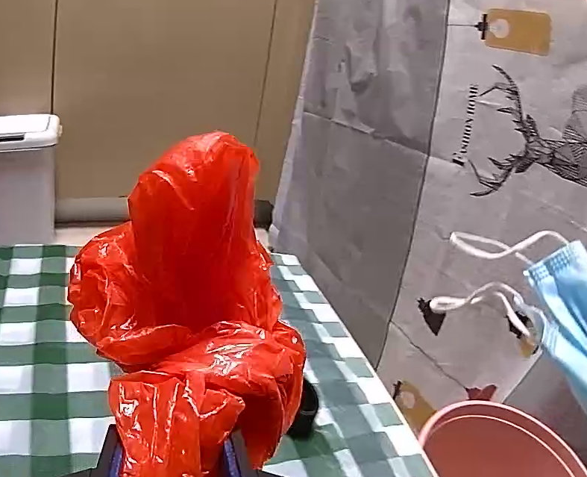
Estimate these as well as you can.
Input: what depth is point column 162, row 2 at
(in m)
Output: 1.004 meters.
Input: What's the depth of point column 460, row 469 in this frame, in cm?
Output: 47.2 centimeters.
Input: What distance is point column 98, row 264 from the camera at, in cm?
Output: 12.4 centimeters.
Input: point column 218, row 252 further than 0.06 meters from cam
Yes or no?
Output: Yes.
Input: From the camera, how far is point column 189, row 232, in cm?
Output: 11.8 centimeters.
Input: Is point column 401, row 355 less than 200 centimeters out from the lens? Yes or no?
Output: Yes.
